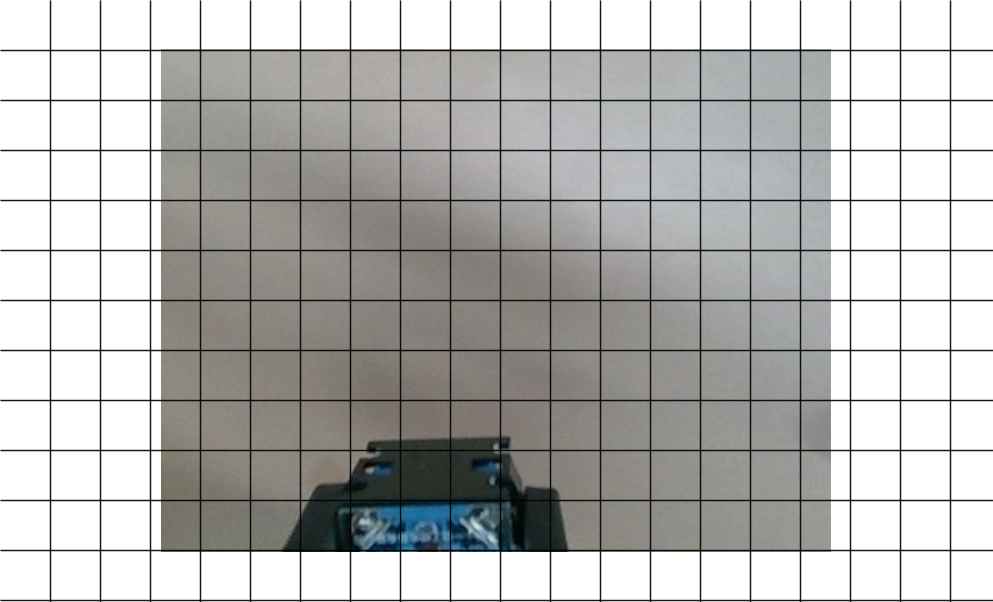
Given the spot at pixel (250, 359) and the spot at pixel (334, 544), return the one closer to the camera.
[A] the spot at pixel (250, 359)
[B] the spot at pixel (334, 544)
B

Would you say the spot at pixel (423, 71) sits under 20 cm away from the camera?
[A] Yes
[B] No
B

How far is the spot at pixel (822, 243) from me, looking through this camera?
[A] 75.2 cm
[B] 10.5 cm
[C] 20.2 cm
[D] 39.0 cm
D

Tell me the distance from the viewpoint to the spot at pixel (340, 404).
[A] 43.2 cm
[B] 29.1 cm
A

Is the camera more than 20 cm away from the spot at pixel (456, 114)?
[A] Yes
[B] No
A

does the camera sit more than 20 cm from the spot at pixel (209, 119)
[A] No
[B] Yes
B

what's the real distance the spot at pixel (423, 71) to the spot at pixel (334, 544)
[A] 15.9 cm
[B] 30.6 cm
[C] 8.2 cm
B

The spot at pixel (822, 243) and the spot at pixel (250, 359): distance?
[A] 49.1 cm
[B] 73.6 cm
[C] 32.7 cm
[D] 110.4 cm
C

